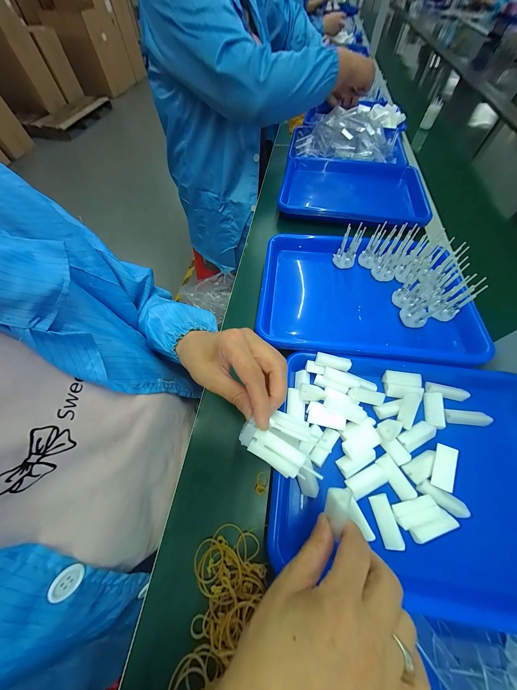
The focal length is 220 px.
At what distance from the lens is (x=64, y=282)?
0.16 meters

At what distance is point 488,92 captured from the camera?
4.720 feet

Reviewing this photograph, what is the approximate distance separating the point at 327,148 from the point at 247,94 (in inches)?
10.62

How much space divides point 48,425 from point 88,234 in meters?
0.21

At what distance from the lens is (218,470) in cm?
28.3

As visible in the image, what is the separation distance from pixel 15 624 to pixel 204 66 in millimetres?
916

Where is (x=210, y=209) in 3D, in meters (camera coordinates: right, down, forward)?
(-0.188, -0.523, 0.850)

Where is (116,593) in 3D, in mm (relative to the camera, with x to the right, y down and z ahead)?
(-127, 222, 196)

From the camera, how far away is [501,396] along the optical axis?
0.30 metres

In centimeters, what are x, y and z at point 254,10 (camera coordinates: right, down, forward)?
(-1.1, -98.9, 64.9)

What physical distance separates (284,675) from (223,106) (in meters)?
0.95

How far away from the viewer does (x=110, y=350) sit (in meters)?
0.20

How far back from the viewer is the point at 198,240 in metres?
1.02

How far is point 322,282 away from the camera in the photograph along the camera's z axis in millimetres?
408

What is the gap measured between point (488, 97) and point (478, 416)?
244.1 centimetres

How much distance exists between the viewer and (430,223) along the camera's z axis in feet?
1.56

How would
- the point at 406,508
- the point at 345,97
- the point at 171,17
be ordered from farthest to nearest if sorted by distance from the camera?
1. the point at 345,97
2. the point at 171,17
3. the point at 406,508

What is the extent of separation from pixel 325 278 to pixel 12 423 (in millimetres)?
431

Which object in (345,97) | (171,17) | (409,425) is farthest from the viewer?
(345,97)

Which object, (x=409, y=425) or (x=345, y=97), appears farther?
(x=345, y=97)

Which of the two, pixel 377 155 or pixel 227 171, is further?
pixel 227 171

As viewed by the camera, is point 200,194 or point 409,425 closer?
point 409,425

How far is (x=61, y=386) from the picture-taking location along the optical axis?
171 mm
